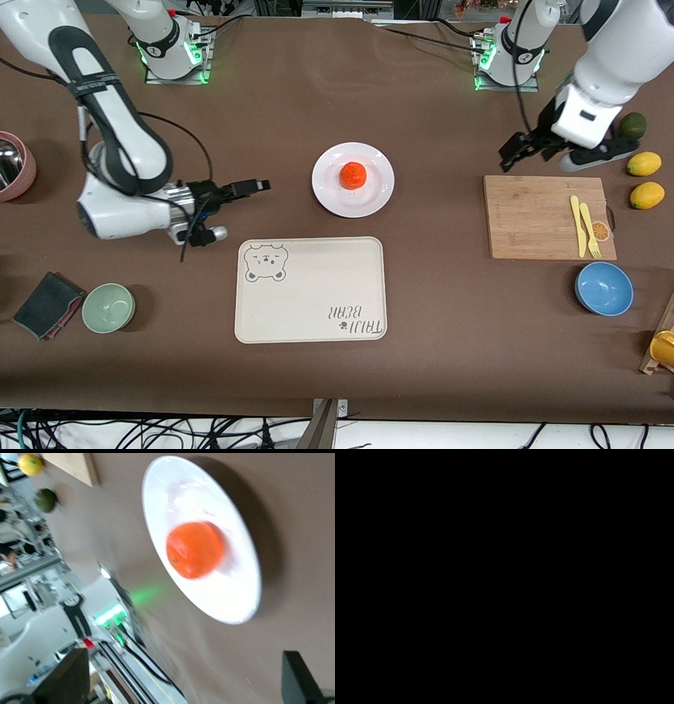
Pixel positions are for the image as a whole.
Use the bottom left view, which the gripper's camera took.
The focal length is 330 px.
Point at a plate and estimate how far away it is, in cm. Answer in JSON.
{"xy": [219, 598], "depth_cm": 43.7}
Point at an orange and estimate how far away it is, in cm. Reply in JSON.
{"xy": [195, 550], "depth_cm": 38.3}
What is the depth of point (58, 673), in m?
0.124
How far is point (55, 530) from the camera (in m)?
1.287
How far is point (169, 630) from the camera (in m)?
0.715
